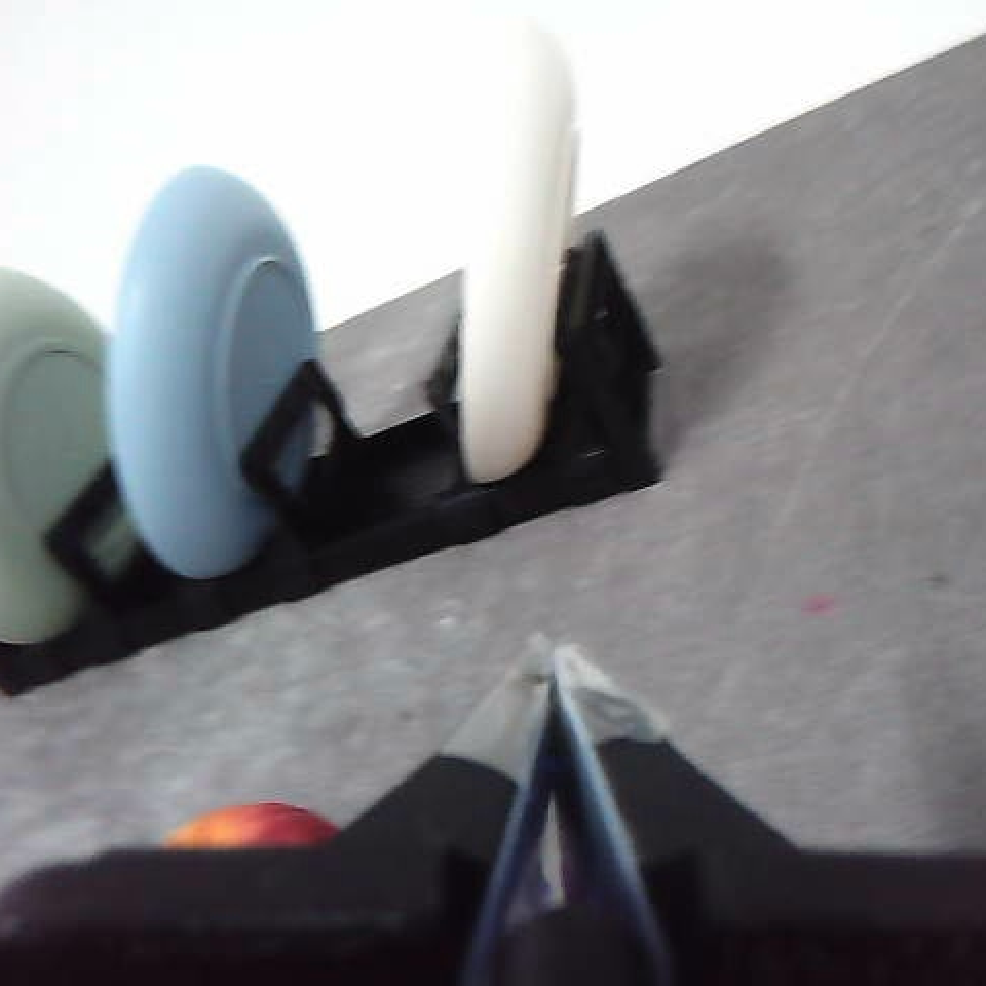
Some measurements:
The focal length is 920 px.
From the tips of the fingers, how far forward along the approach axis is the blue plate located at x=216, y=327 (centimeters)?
26.3
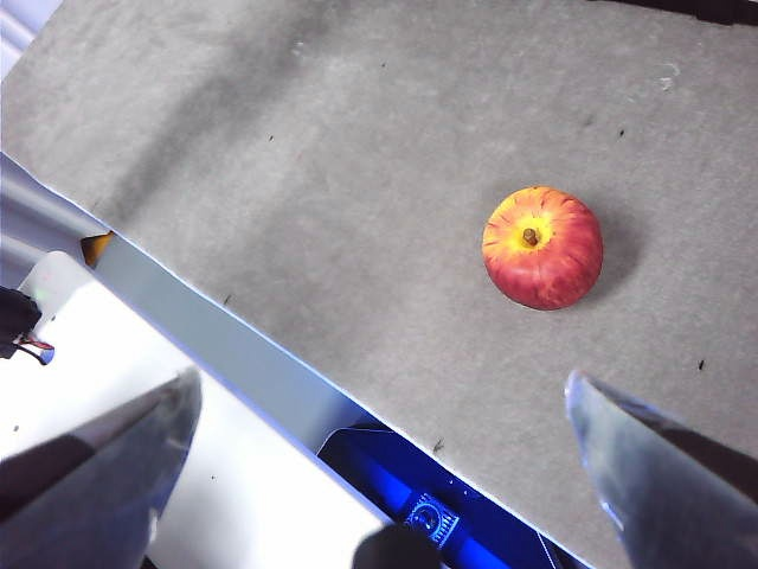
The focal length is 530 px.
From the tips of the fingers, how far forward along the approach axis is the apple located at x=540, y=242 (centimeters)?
17.9
